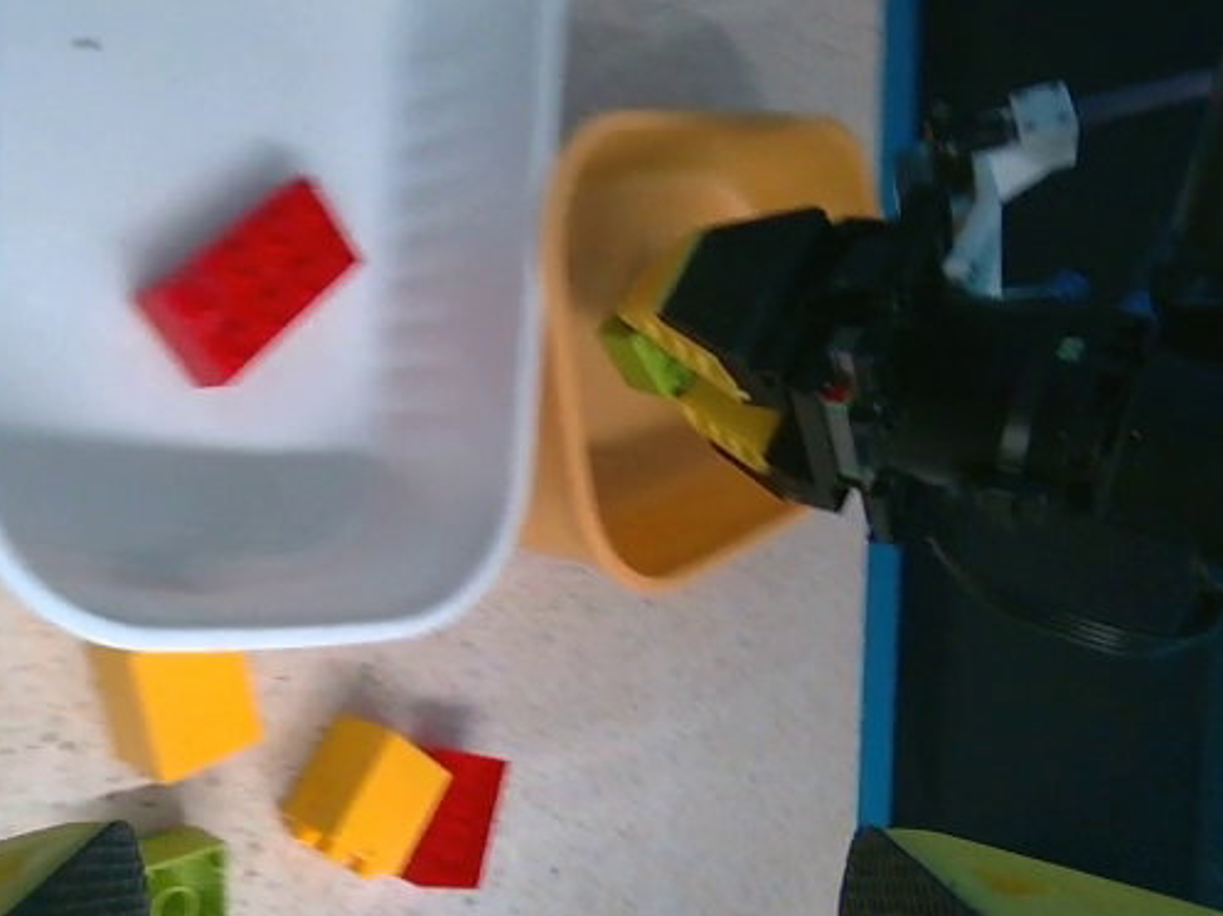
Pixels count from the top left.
If the items were numbered upward starting from the bottom of the picture, which of the green plate brick at pixel (180,858) or the small red studded plastic brick at pixel (237,296) gets the larger number?
The small red studded plastic brick
Which image half, left or right, should the arm drop a lid in so it shares a side with the green plate brick at pixel (180,858)?
Left
If the image is split into two equal columns numbered 0 and 1 from the left, which holds the yellow brick at pixel (180,707), column 1 or column 0?
Column 0
Suppose two grippers wait at opposite side edges of the image. Which one, right or left, has the longer reach to the yellow brick at pixel (180,707)?
Right
